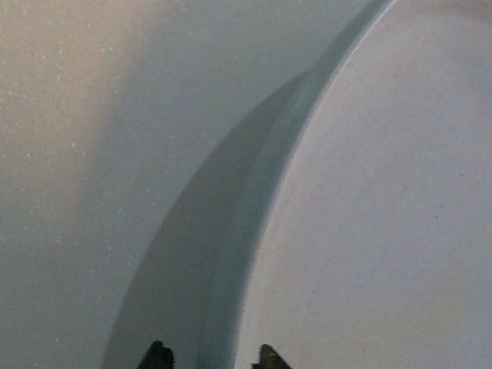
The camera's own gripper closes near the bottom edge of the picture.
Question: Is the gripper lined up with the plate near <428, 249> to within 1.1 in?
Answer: No.

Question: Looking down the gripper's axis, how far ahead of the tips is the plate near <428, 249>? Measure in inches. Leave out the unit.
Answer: 1.8

